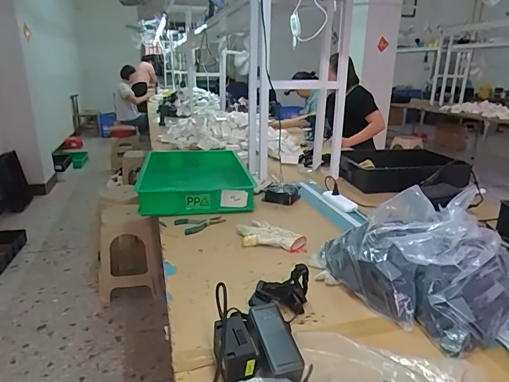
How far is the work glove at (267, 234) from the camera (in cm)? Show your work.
Opposite edges: (237, 232), (306, 239)
Real span parallel to the image plane ≈ 19.8 cm
Span in pixels = √((306 - 237)² + (239 - 232)²) = 69 px
Focal length ≈ 370 px
Depth = focal length × real span / span in pixels = 370 × 19.8 / 69 = 106.2 cm
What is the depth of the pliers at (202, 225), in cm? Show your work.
Opposite edges: (174, 223), (226, 220)
Real span parallel to the image plane ≈ 16.0 cm
Span in pixels = √((226 - 174)² + (223 - 220)²) = 52 px
Depth = focal length × real span / span in pixels = 370 × 16.0 / 52 = 113.8 cm
